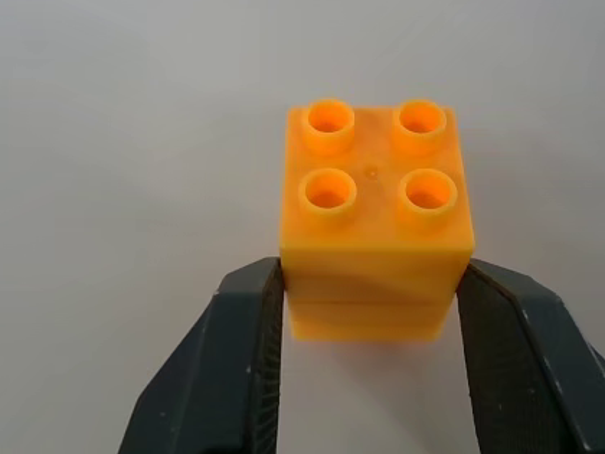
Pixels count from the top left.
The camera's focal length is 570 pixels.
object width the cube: 3.1 centimetres
